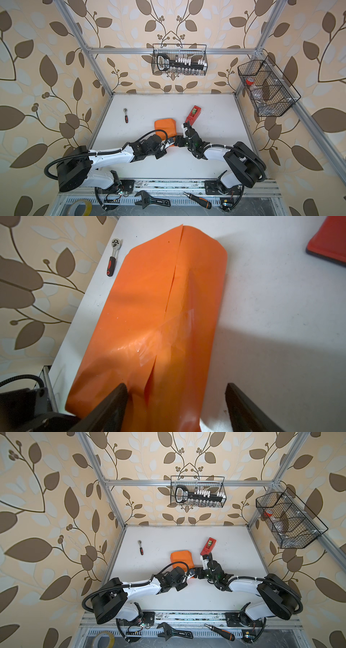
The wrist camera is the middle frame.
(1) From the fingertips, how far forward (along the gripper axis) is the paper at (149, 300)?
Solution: 5.3 cm.
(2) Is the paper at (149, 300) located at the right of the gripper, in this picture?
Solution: No.
